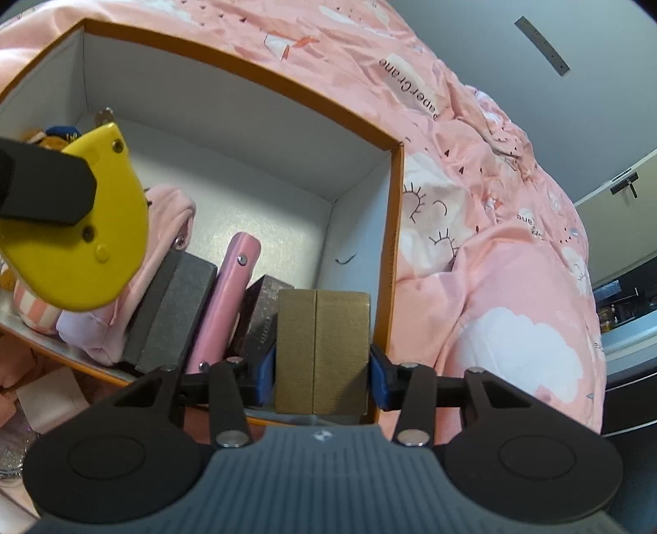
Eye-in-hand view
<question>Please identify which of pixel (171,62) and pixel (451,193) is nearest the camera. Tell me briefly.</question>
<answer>Pixel (171,62).</answer>
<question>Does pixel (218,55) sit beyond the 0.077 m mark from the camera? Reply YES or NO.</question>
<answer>YES</answer>
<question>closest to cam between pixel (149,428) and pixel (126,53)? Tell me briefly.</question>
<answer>That's pixel (149,428).</answer>
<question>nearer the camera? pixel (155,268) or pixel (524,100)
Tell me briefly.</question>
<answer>It's pixel (155,268).</answer>
